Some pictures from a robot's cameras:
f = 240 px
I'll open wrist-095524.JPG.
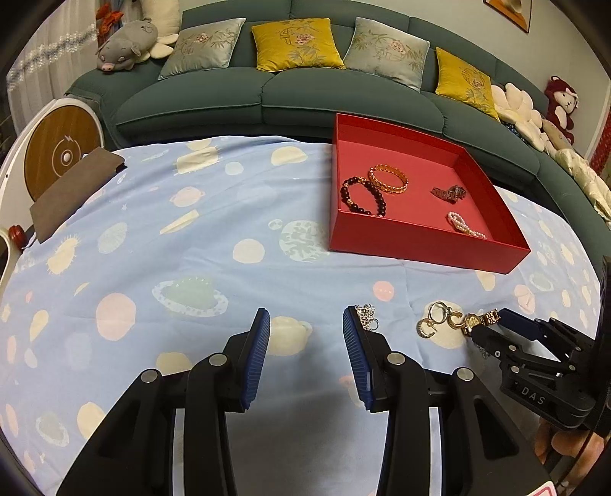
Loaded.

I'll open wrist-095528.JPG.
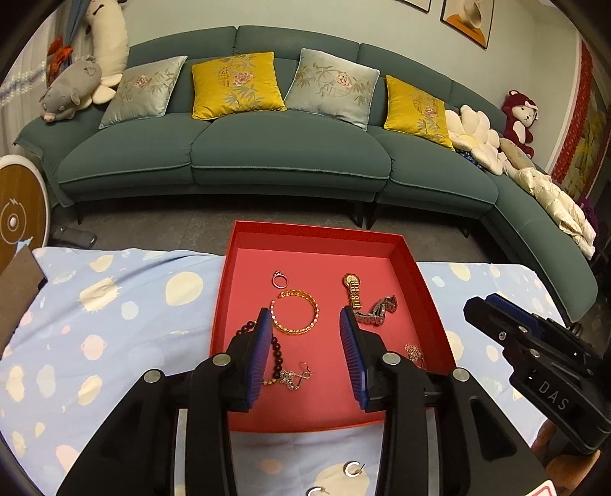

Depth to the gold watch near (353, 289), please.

29cm.

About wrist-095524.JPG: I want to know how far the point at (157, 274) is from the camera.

18cm.

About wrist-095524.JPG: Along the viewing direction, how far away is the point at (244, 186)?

26cm.

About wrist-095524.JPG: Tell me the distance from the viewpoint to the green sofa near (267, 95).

68cm.

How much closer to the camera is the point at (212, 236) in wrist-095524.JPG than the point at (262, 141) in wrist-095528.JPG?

49cm.

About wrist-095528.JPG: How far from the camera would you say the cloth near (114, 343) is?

19cm.

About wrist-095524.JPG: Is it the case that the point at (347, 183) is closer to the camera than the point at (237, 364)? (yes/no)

No.

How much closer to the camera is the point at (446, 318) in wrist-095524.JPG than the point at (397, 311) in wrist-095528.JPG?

11cm.

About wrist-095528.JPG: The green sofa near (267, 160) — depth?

69cm.

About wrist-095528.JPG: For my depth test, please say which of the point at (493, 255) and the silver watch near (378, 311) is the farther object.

The point at (493, 255).

